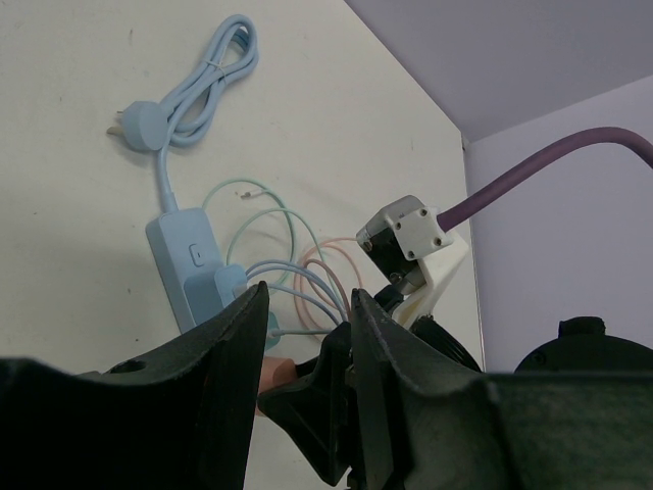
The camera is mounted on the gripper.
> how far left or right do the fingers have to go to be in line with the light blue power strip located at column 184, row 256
Left by 10.5 cm.
